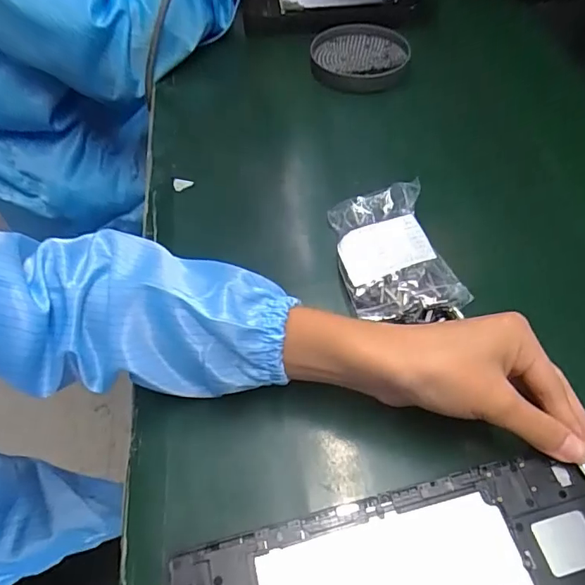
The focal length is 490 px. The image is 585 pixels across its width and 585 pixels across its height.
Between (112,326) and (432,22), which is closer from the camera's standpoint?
(112,326)

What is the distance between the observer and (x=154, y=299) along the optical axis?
292mm

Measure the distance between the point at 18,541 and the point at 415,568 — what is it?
266 mm

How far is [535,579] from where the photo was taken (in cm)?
23.4

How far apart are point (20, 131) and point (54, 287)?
45.6 cm

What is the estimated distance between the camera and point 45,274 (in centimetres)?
32.2

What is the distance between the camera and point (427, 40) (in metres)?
0.705

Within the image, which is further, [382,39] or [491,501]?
[382,39]

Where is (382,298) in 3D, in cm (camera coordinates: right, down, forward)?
(7.0, 0.6, 37.1)

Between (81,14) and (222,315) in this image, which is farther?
(81,14)

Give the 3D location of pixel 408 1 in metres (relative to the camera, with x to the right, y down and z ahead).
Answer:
(0.151, -0.370, 0.648)

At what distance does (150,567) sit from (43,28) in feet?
1.738

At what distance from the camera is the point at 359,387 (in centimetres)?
29.8

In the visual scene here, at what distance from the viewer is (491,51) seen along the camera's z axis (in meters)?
0.836

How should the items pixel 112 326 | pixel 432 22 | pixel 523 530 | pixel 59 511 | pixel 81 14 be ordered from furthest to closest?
pixel 432 22
pixel 81 14
pixel 59 511
pixel 112 326
pixel 523 530

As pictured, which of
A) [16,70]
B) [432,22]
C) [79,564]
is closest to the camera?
[79,564]

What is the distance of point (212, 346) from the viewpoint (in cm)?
29.9

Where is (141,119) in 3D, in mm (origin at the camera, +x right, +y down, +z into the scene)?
(-200, -230, 700)

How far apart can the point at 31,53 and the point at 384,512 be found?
588 millimetres

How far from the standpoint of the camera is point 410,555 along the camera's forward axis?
0.248 m

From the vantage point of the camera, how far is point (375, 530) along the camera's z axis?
10.09 inches

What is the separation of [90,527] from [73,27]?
0.489 metres

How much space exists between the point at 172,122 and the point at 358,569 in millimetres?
573
